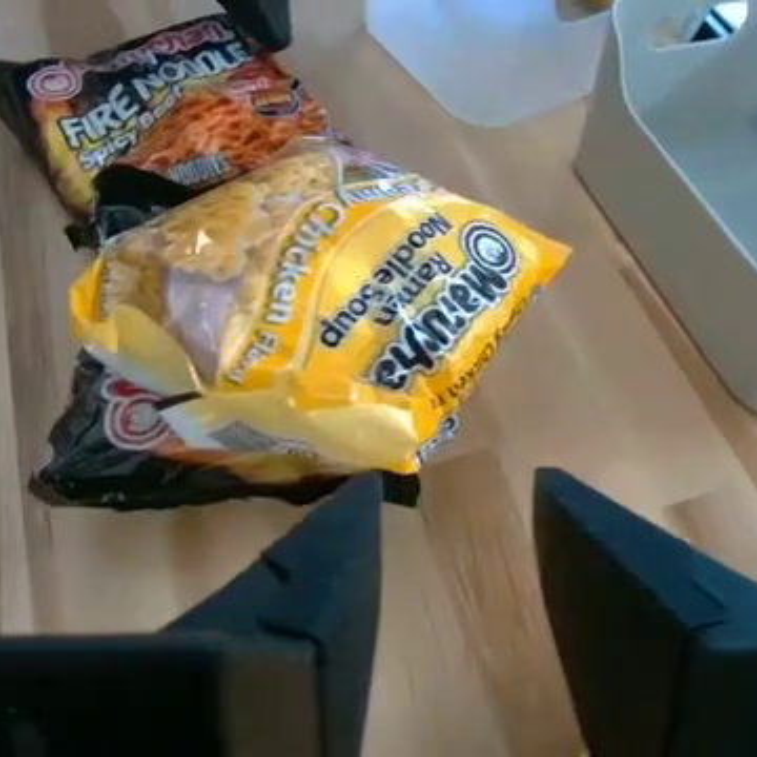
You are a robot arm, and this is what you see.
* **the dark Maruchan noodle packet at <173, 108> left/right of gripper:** left
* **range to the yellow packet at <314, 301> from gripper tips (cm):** 11.0
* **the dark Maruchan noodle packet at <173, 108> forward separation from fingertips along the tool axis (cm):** 22.7
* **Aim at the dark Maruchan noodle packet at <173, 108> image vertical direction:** up
